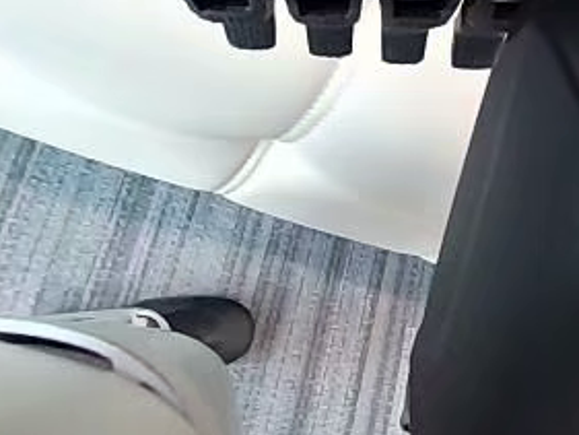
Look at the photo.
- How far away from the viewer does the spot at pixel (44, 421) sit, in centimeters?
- about 15.0 cm
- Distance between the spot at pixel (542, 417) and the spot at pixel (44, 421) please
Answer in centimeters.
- about 12.2 cm
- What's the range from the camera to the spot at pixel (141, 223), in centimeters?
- about 60.2 cm
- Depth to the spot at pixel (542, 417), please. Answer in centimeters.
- about 5.9 cm
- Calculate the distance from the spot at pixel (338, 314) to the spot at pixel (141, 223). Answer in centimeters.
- about 21.3 cm
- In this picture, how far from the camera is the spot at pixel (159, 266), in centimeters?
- about 60.3 cm
